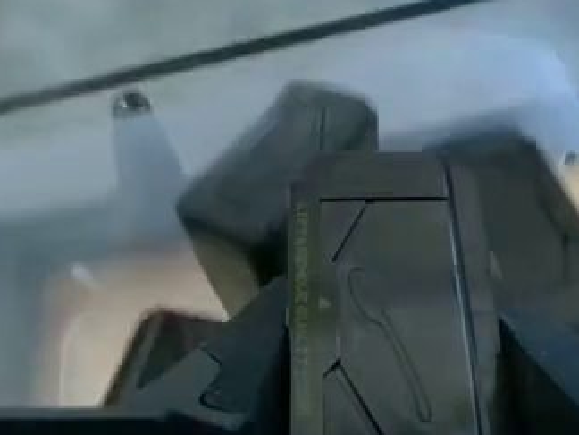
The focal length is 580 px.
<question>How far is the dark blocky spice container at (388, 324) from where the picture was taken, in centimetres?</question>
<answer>~8.0 cm</answer>
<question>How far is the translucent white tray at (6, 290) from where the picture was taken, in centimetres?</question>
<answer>~22.4 cm</answer>
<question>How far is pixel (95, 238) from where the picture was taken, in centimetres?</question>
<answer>~23.6 cm</answer>
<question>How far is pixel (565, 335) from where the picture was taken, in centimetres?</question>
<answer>~7.9 cm</answer>
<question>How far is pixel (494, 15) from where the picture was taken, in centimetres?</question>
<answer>~161.8 cm</answer>
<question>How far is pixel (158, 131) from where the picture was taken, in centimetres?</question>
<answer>~22.9 cm</answer>
